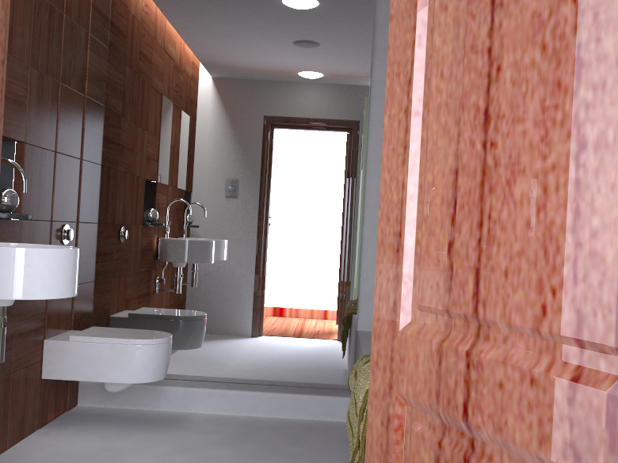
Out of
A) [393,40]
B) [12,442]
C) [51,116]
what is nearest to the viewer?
[393,40]

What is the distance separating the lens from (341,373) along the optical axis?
380cm

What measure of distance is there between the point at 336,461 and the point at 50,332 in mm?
1443

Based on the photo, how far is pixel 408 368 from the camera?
101 cm

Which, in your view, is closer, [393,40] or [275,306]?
[393,40]

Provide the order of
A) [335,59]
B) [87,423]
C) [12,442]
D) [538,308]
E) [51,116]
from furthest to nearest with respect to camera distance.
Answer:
[335,59] → [87,423] → [51,116] → [12,442] → [538,308]

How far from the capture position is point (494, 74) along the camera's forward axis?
87 cm

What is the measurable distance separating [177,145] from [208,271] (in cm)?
71

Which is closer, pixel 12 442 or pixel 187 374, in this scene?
pixel 12 442

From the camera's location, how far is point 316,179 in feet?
12.5

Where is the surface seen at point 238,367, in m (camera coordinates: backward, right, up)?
(-3.82, -0.38, -0.74)

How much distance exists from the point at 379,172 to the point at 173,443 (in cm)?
174

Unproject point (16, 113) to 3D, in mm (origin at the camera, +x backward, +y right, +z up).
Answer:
(-2829, -1170, 472)

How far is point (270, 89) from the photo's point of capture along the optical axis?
12.5 ft

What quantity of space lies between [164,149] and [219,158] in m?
0.31

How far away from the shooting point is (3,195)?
271cm

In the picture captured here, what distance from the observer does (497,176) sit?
86 centimetres

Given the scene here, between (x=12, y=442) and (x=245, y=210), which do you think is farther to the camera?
(x=245, y=210)

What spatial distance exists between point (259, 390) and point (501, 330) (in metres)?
2.98

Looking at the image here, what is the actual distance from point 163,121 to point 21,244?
55.4 inches

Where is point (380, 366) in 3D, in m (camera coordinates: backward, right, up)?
(-1.09, 0.11, -0.21)

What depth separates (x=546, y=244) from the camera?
0.77m

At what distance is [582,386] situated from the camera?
71cm
